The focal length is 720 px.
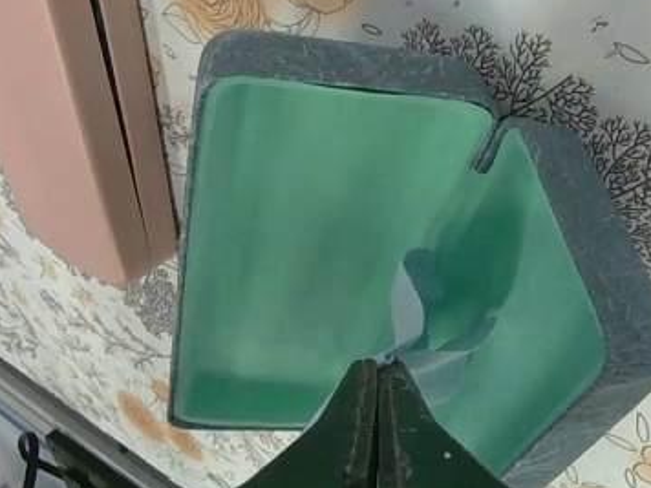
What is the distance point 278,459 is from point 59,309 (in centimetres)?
37.3

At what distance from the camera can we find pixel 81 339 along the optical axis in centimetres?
43.3

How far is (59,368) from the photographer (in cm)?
49.1

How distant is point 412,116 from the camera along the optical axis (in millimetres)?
158

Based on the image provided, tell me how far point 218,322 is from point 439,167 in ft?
0.29

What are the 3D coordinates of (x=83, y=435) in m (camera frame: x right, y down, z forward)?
(-0.182, 0.145, 0.547)

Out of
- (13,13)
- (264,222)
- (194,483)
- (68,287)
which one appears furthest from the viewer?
(194,483)

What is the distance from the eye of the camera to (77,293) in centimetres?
40.0

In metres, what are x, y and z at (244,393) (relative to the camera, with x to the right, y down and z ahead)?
(-0.029, 0.055, 0.263)

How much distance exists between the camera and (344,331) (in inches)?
9.35

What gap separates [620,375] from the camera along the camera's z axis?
12.0 centimetres

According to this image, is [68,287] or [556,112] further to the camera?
[68,287]

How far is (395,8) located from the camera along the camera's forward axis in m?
0.18

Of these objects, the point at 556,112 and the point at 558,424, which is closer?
the point at 558,424

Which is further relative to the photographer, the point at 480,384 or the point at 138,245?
the point at 138,245

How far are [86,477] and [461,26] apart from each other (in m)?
0.50

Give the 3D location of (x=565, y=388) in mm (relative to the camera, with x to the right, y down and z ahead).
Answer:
(46, 28, 132)

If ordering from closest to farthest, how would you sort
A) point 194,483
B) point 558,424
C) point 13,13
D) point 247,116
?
point 558,424
point 247,116
point 13,13
point 194,483

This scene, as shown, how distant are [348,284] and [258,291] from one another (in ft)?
0.09

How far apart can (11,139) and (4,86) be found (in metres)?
0.03

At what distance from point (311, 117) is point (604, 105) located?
0.211 ft

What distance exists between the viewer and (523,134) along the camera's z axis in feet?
0.50

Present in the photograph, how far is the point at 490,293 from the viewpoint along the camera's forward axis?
6.70 inches
